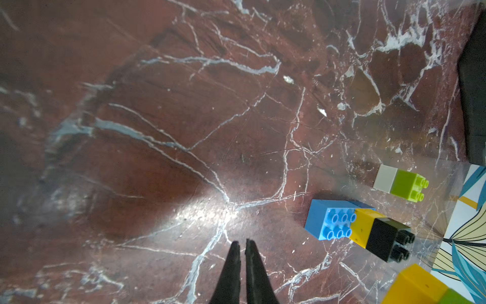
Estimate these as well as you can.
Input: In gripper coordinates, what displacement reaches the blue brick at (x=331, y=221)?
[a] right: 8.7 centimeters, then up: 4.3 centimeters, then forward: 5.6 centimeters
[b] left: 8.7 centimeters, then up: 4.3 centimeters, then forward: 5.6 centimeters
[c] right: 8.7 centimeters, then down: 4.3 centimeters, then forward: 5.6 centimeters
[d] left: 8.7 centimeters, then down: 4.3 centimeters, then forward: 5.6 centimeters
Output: [c] right: 8.7 centimeters, then down: 4.3 centimeters, then forward: 5.6 centimeters
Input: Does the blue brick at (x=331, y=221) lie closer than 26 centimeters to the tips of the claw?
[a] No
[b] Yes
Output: [b] Yes
